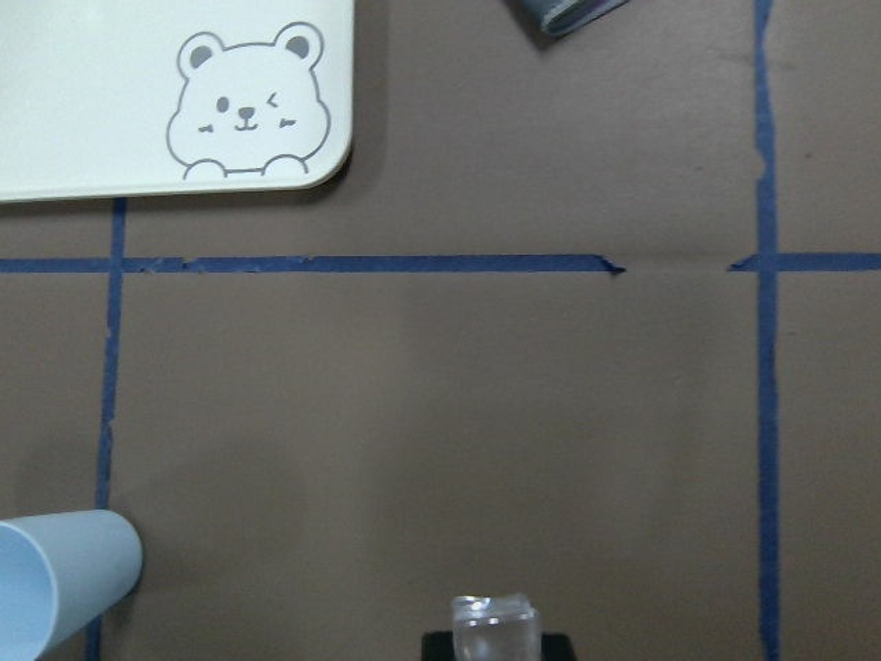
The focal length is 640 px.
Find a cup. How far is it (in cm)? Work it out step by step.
Position in the image: (72, 563)
Opposite edges: (71, 512), (71, 634)
Size in the image = 634 - 512 = 122 px
True size ≈ 6.6 cm
Distance from the camera = focal length · true size / size in the image = 640 · 6.6 / 122 = 34.6 cm
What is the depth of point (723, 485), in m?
0.34
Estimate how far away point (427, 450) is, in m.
0.37
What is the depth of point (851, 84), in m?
0.34
